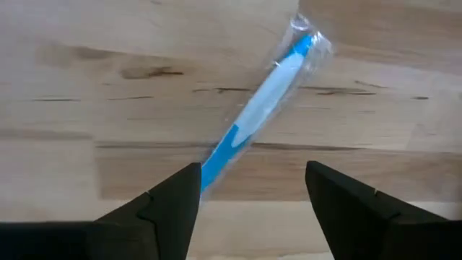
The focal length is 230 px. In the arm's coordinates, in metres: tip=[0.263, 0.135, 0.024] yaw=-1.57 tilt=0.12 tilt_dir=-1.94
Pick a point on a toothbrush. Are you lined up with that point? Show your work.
Toothbrush: at (262, 104)
Going straight down, the gripper lands at: (247, 143)
Offset right in the image ~ 0.008 m
Offset up in the image ~ 0.023 m
Image right, in the arm's axes = (cos(yaw), sin(yaw)) = (cos(-1.57), sin(-1.57)) = (0.001, -1.000)
Image up, in the arm's axes = (-sin(yaw), cos(yaw)) = (1.000, 0.001)
Move = offset right * image right + offset up * image up = 0.008 * (0.001, -1.000) + 0.023 * (1.000, 0.001) = (0.023, -0.008) m
New position = tip + move = (0.263, 0.135) + (0.023, -0.008) = (0.286, 0.127) m
Distance to move = sqrt(0.023**2 + (-0.008)**2) = 0.024 m
Lined up (within 0.02 m)? 0.024 >= 0.02, so no
